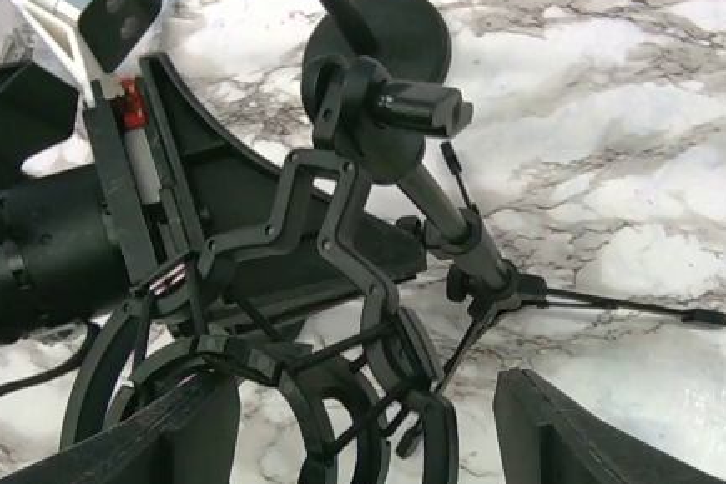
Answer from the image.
Q1. How much more must the gripper move forward for its fingers to be level with the clip stand at (391,24)?
A1. 0.361 m

Q2. How far is the clip stand at (391,24) laterally from where the fingertips are?
A2. right: 0.007 m

